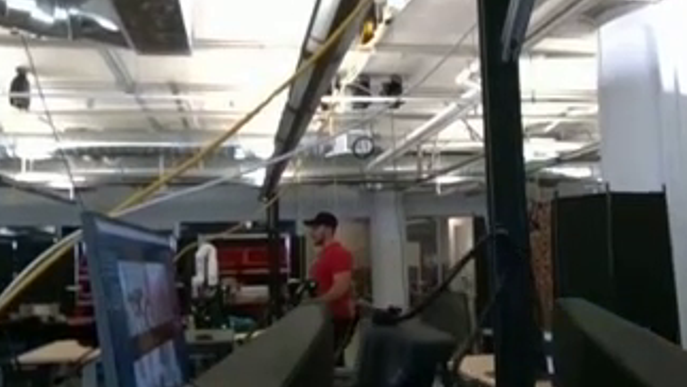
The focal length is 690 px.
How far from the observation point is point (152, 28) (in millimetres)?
3765

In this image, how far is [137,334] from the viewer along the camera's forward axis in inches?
46.10

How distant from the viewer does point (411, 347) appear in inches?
20.11

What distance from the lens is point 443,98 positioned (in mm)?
5667

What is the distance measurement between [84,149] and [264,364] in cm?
601.9

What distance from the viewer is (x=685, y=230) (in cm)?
405.1

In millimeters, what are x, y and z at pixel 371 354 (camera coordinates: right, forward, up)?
(22, 528, -124)

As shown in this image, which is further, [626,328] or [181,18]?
[181,18]

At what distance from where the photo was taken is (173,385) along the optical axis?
4.518 ft

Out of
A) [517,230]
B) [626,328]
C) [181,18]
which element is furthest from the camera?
[181,18]

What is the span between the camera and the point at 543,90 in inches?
204.80

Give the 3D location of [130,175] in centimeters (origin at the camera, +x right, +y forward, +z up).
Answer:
(-177.5, 589.3, 15.0)

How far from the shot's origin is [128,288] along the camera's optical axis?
1.184m

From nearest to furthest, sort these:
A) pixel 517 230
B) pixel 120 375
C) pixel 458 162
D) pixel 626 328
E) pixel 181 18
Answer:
pixel 626 328
pixel 517 230
pixel 120 375
pixel 181 18
pixel 458 162

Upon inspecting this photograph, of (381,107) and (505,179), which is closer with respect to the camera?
(505,179)

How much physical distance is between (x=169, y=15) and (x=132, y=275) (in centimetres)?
268.8

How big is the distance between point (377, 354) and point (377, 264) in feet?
16.364

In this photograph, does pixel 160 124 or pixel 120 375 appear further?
pixel 160 124

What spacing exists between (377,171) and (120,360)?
4771 mm

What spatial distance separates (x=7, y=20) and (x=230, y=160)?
7.575ft

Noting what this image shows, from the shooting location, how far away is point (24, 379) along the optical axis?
5689 mm

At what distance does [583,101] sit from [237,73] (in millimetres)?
2644

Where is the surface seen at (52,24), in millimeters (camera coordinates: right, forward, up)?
(-1528, 3720, 889)
